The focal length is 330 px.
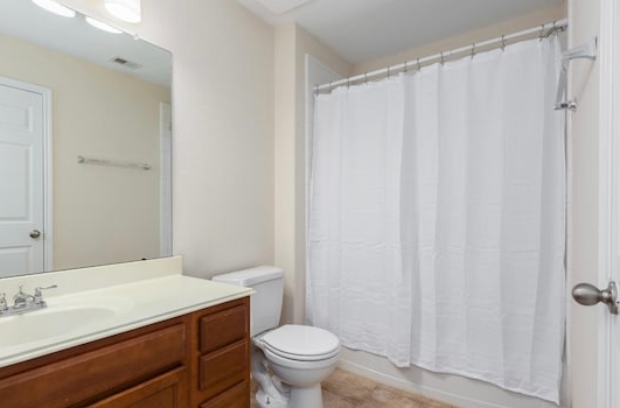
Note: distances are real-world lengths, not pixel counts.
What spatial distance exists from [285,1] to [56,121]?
1.46 m

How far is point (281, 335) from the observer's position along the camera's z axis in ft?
6.12

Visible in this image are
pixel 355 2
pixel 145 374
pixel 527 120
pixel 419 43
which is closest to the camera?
pixel 145 374

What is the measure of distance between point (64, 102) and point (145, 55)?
1.52 feet

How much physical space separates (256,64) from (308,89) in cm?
42

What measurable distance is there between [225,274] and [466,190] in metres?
1.47

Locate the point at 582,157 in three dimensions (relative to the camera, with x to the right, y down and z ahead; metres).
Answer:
(0.99, -0.17, 1.29)

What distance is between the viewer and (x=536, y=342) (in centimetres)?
174

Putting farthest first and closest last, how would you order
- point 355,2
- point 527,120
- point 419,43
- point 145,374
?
point 419,43 > point 355,2 > point 527,120 > point 145,374

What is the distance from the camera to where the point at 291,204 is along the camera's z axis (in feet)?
7.82

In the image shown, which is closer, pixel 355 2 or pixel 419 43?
pixel 355 2

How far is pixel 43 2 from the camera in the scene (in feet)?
4.30

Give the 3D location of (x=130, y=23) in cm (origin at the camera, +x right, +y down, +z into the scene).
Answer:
(-85, -85, 156)

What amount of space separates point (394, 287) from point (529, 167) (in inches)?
38.9

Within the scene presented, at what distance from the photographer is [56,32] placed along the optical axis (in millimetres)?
1356

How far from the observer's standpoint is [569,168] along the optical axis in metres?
1.68

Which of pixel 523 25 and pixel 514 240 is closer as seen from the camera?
pixel 514 240

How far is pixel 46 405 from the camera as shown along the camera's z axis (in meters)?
0.83

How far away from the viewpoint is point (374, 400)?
2010mm

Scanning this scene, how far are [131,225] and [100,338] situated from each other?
73cm

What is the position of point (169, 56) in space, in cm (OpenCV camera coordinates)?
(-73, -77, 173)

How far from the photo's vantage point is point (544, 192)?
5.72 ft

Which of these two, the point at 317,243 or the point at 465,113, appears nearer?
the point at 465,113
